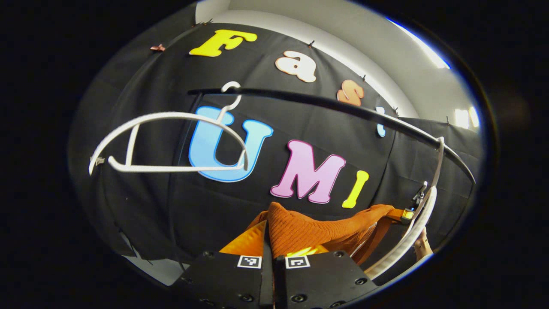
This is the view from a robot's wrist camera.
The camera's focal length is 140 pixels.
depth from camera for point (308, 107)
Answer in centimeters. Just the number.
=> 59.9
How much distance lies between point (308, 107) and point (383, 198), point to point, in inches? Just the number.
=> 38.0
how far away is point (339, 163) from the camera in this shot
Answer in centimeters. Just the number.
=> 66.7
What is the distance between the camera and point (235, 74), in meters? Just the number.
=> 0.490
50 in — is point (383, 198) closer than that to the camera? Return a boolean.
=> true
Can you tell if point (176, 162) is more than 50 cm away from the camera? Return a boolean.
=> false
